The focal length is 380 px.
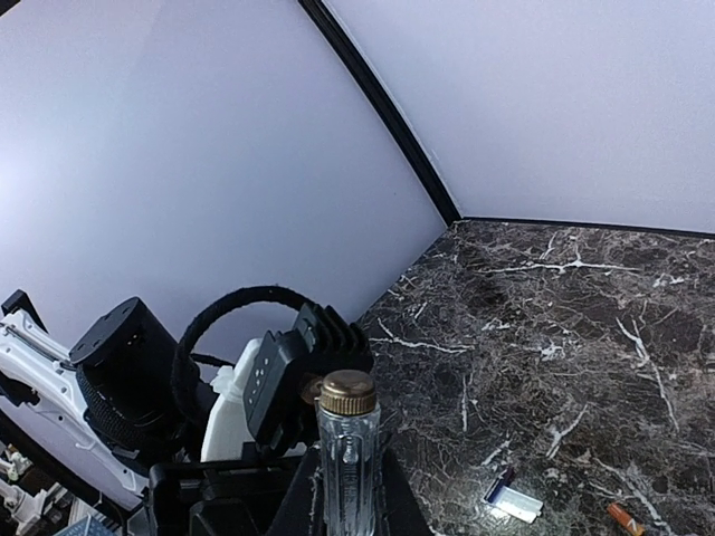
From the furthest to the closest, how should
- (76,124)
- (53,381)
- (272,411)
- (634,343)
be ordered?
1. (76,124)
2. (634,343)
3. (53,381)
4. (272,411)

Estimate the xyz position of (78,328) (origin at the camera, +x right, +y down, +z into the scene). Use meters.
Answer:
(-0.469, 0.105, 0.553)

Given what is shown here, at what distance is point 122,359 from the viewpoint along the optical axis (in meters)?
0.172

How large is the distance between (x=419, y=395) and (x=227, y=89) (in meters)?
0.608

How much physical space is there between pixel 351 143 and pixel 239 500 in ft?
2.354

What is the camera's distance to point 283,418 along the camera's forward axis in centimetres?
13.4

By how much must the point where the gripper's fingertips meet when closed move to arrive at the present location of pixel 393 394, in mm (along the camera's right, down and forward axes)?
(67, 128, 432)

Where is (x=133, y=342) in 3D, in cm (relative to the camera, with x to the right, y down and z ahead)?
(-11.2, 3.9, 17.8)

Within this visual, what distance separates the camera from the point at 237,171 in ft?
2.154

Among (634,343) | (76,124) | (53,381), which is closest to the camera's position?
(53,381)

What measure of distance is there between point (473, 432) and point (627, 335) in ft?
0.703

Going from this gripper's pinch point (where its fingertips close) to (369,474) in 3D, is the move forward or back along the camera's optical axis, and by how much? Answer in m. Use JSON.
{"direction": "back", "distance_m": 0.019}

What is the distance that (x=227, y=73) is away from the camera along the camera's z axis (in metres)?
0.622

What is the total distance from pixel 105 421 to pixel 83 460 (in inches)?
22.78

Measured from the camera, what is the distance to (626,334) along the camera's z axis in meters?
0.358

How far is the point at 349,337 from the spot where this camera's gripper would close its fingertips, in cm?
4.8

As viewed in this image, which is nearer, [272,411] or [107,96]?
[272,411]

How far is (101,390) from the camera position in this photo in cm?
17.4

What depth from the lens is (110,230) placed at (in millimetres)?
566

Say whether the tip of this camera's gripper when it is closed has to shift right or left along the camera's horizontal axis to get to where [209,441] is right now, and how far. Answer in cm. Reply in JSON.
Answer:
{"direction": "left", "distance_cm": 6.8}

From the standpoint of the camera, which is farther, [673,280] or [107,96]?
[107,96]

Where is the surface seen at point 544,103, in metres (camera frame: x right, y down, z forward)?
(0.295, -0.247, 0.483)

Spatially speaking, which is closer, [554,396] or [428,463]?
[554,396]

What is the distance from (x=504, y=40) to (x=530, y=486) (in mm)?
568

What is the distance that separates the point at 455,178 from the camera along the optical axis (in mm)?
786

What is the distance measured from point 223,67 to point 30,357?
581mm

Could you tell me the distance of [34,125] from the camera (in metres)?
0.476
